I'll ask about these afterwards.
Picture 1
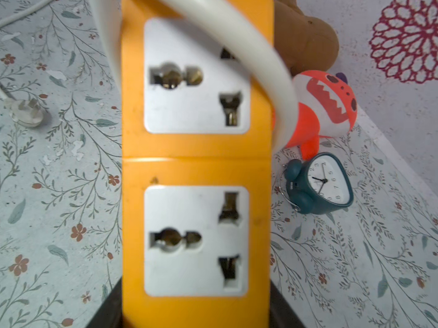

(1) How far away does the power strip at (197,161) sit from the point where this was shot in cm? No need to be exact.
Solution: Depth: 7 cm.
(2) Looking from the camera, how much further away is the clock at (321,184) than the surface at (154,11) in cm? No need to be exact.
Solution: 29 cm, approximately.
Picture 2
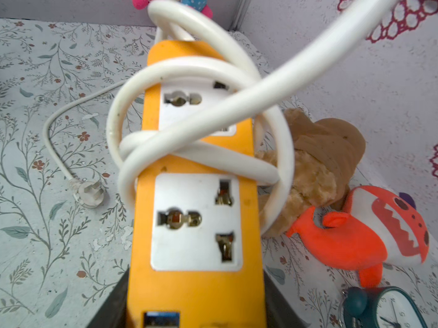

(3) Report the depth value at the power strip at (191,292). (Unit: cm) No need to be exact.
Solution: 7 cm, roughly.
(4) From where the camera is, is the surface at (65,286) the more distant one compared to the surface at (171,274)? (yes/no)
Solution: yes
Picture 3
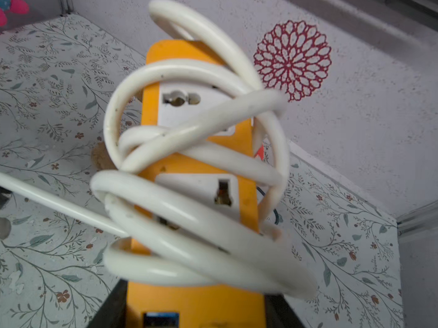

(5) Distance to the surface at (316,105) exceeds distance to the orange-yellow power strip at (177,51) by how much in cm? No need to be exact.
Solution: Approximately 45 cm.
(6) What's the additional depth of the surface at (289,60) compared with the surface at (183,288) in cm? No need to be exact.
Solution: The surface at (289,60) sits 44 cm further back.
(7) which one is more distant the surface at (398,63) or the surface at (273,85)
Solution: The surface at (273,85) is deeper.
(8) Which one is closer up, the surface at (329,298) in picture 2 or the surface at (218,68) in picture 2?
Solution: The surface at (218,68) in picture 2 is nearer.
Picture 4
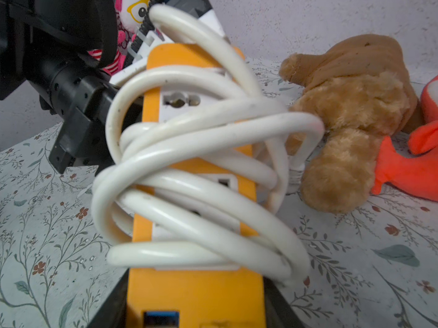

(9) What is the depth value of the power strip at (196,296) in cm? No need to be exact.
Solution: About 7 cm.
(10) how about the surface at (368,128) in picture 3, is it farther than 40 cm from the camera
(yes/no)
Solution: yes
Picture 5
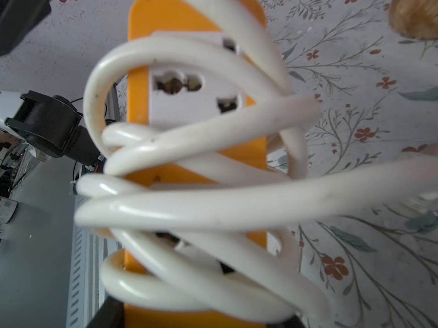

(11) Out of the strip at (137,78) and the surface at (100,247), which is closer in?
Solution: The nearer one is the strip at (137,78).
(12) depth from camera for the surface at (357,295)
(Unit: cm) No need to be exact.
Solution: Somewhere near 15 cm.
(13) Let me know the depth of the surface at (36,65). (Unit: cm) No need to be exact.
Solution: Estimated at 53 cm.
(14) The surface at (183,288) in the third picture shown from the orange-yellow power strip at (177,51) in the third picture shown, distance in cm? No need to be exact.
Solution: About 9 cm apart.
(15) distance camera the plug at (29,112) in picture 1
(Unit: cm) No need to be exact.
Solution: 24 cm from the camera.
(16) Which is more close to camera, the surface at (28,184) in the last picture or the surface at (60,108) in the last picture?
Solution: The surface at (60,108) in the last picture.
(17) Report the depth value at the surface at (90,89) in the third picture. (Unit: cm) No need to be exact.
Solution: Maybe 49 cm.
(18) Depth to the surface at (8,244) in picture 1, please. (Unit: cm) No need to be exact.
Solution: About 21 cm.
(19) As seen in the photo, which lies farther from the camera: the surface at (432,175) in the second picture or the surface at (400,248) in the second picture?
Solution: The more distant is the surface at (432,175) in the second picture.
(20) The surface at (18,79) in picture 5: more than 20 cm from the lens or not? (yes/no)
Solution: yes
